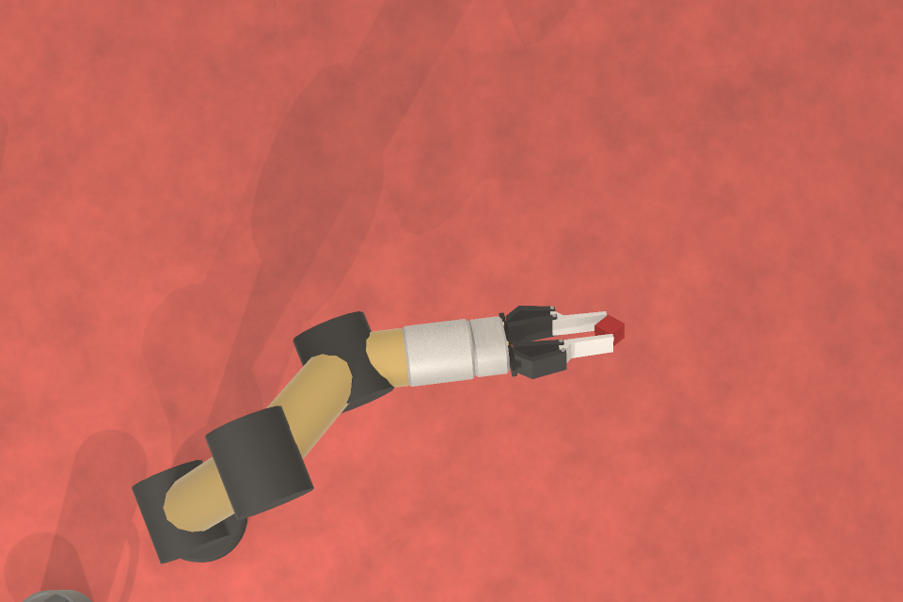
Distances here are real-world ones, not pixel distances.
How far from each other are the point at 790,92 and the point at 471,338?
2.031 feet

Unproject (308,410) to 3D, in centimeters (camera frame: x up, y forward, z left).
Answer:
(-11.7, 187.7, 15.3)

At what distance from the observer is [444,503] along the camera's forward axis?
2211mm

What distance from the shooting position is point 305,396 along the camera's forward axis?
1.89 metres

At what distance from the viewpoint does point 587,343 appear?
198.1 centimetres

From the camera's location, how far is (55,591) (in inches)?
82.18

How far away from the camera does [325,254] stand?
88.93 inches

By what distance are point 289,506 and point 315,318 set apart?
24.1 centimetres

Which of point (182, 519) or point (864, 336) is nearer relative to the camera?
point (182, 519)

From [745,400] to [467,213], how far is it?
42.7 cm

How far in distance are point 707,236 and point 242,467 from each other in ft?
2.48

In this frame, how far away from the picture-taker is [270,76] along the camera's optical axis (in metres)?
2.29

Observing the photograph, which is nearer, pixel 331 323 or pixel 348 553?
pixel 331 323

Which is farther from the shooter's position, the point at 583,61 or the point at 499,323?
the point at 583,61

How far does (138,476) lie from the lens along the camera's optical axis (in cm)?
221.3

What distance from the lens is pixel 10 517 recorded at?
2.20 metres

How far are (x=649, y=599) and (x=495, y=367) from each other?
0.42 meters

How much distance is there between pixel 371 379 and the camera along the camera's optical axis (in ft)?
6.39

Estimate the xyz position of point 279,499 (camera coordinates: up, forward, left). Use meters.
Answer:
(-0.203, 1.798, 0.176)

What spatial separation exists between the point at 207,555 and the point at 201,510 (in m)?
0.26

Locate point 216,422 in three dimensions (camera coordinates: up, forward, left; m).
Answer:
(-0.154, 2.224, 0.297)
